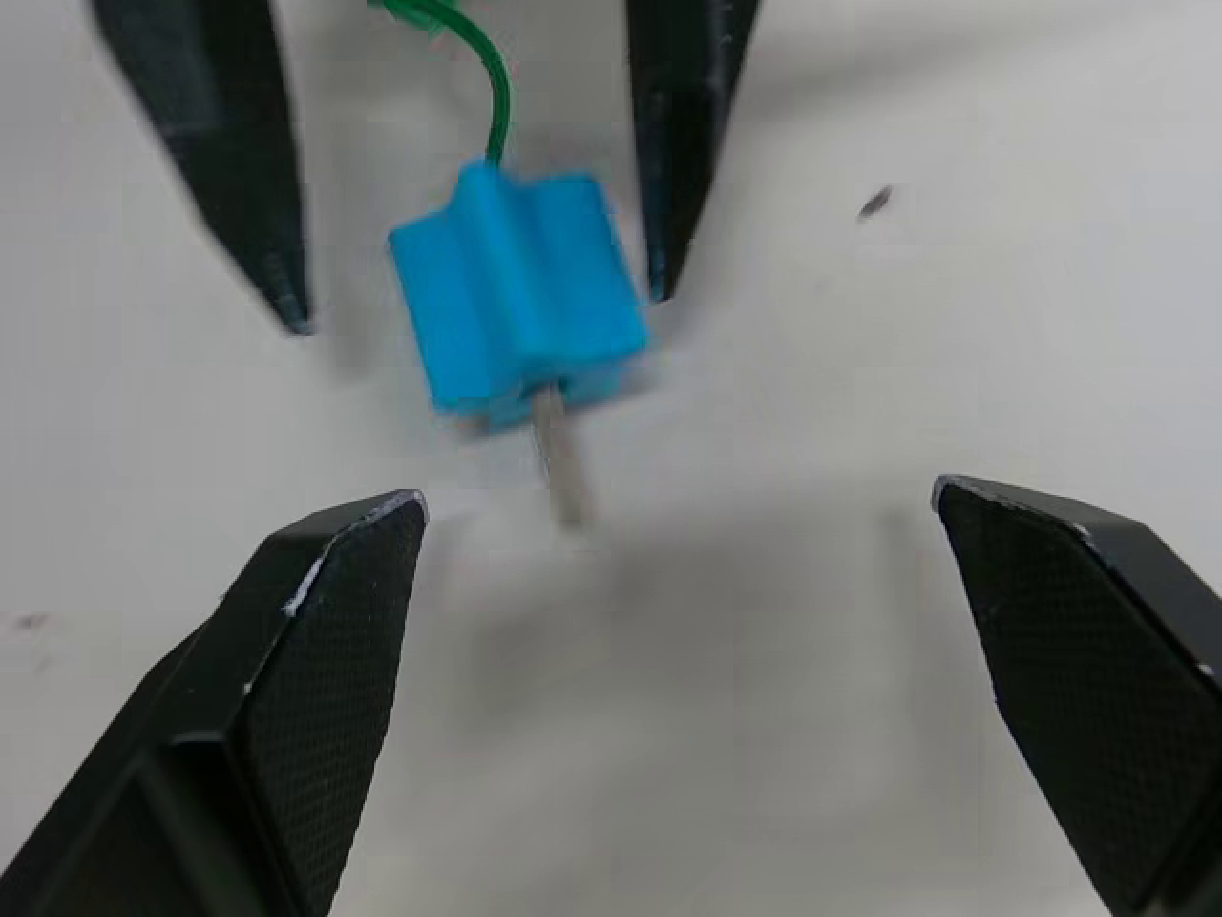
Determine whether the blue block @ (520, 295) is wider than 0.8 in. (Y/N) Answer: Y
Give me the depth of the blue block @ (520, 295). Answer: 10.3 cm
